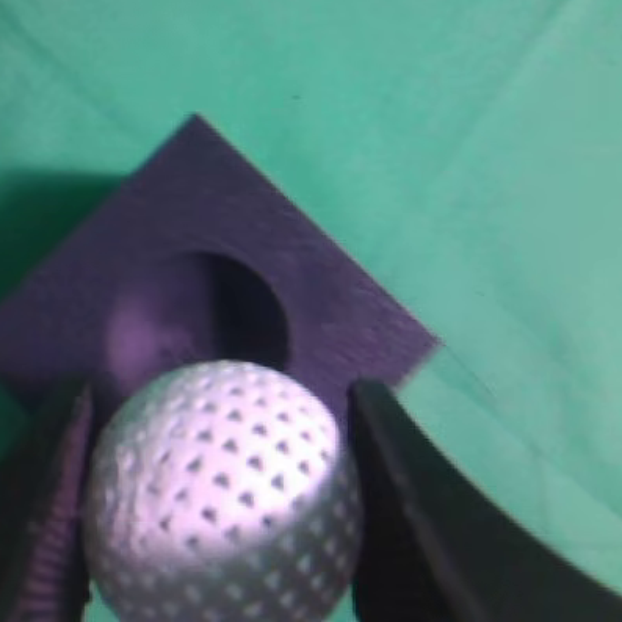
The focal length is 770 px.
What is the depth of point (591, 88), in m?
0.275
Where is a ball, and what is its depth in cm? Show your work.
Pixel: (226, 511)
Edges: (86, 491), (359, 491)
Span in the image = 359 - 86 = 273 px
Actual span ≈ 3.4 cm
Distance from the camera = focal length * actual span / span in the image = 770 * 3.4 / 273 = 9.6 cm
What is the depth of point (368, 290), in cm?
18.3
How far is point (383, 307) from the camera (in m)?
0.182
